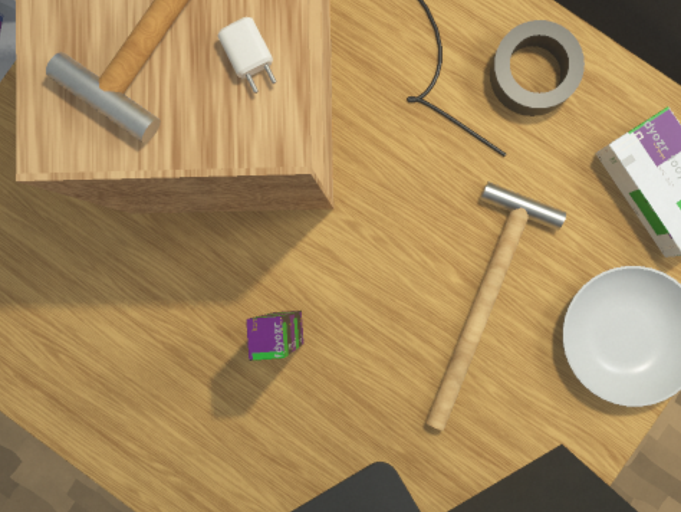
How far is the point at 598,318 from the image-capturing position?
100.8cm

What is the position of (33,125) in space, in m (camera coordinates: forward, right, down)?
(0.727, -0.290, -0.123)

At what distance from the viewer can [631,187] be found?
0.97 metres

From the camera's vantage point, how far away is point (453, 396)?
3.267 ft

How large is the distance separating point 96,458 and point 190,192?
17.27 inches

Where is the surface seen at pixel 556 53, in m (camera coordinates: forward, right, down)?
(1.015, 0.288, -0.269)

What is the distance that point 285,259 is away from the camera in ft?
3.41

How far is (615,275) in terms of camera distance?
3.232 ft

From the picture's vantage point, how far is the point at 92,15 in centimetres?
72.8

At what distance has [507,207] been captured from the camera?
1.00 metres

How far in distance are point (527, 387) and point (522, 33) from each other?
0.46m

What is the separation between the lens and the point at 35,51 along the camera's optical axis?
0.73 m

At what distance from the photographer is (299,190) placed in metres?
0.83

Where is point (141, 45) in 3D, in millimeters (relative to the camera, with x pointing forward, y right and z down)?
(700, -181, -192)

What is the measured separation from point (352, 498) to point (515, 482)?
230mm
